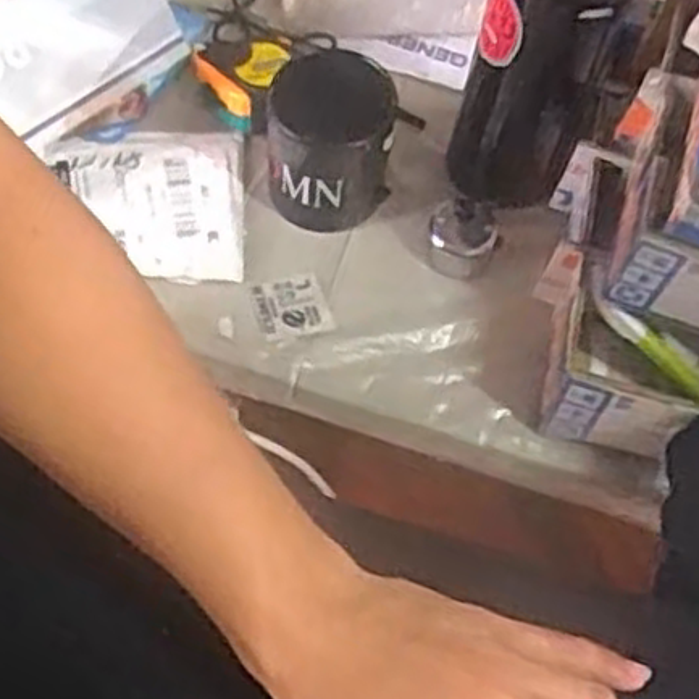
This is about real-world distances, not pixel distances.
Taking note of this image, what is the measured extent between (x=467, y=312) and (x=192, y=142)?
0.235 metres

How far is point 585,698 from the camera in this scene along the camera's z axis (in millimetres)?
432

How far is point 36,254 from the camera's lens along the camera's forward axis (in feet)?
1.273

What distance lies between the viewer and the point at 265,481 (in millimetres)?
443

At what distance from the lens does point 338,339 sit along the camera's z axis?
0.696 metres

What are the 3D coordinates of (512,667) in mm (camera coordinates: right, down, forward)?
(64, 125, 433)

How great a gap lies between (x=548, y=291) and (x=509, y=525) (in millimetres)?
159

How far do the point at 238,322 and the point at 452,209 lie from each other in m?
0.170

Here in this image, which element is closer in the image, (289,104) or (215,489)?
(215,489)

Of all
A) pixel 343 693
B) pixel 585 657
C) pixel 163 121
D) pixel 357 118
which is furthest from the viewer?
pixel 163 121

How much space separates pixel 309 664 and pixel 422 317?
348 millimetres

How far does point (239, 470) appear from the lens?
1.416 ft

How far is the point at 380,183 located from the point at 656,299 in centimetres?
21.0

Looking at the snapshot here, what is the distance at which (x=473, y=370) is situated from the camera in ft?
2.276

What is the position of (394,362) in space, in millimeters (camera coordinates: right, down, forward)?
(29, 7, 694)

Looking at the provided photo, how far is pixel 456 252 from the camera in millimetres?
722

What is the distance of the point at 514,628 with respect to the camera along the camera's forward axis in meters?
0.453

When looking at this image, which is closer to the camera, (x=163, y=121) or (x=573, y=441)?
(x=573, y=441)

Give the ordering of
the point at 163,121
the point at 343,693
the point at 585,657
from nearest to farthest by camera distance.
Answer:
the point at 343,693 < the point at 585,657 < the point at 163,121

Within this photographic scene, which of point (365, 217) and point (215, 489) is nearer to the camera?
point (215, 489)

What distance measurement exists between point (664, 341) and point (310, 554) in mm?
314

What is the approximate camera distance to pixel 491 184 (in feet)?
2.652

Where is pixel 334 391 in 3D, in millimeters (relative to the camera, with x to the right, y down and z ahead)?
(-10, 26, 689)
